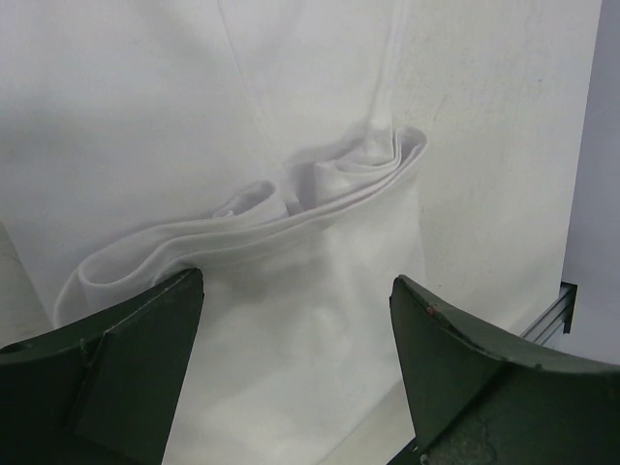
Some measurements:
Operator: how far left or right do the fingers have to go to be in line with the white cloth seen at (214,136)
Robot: Left: 4 cm.
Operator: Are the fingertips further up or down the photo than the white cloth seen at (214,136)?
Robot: Down.
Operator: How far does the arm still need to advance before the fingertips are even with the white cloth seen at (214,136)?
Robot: Roughly 6 cm.
